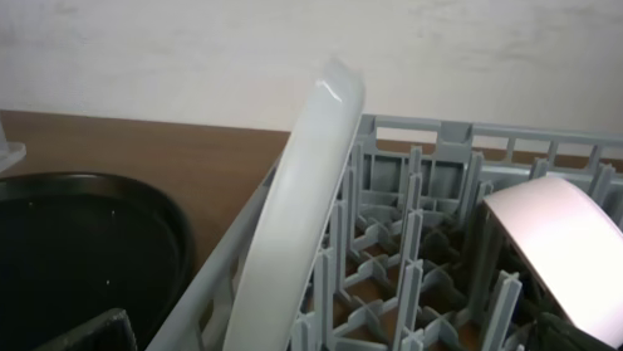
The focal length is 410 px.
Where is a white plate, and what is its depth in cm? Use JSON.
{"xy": [293, 220], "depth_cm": 14.0}
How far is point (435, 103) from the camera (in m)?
0.597
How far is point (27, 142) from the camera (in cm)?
61.3
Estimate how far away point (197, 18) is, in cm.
59.9
